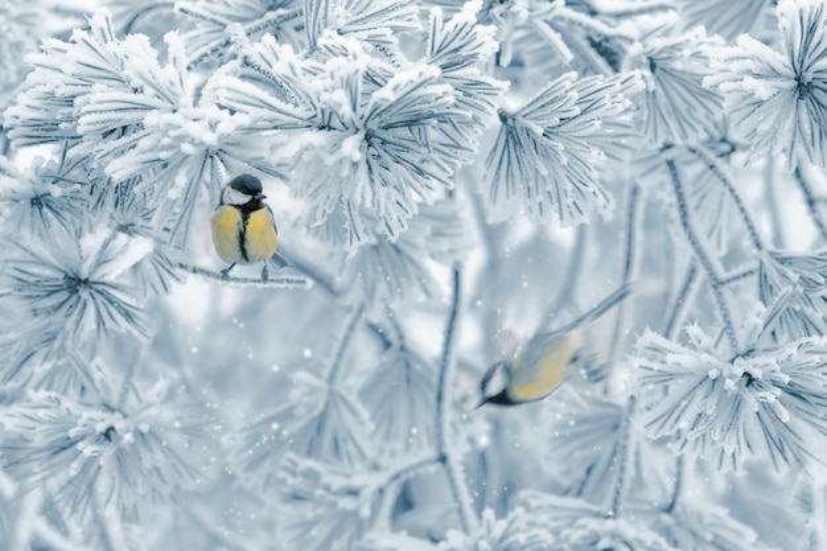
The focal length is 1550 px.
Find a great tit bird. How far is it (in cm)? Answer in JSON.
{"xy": [546, 360], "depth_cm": 113.8}
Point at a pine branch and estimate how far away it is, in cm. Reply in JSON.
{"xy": [443, 416], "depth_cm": 120.9}
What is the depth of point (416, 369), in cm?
136.1
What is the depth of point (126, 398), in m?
1.15
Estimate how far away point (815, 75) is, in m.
0.93
